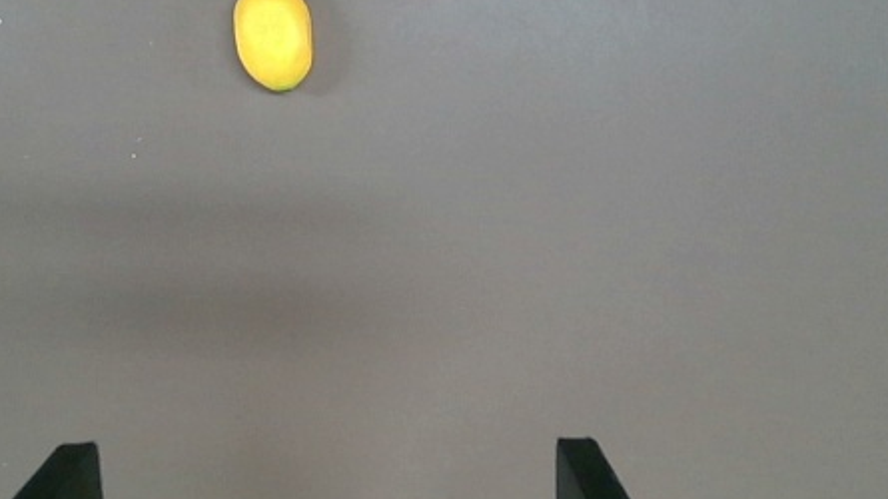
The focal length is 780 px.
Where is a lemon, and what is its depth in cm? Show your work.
Position in the image: (270, 14)
Edge pixels: (234, 32), (310, 32)
Size in pixels = 310 − 234 = 76 px
True size ≈ 5.9 cm
Distance from the camera = focal length × true size ÷ size in pixels = 780 × 5.9 ÷ 76 = 60.6 cm
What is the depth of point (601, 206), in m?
0.656
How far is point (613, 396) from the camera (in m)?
0.678
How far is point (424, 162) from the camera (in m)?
0.656
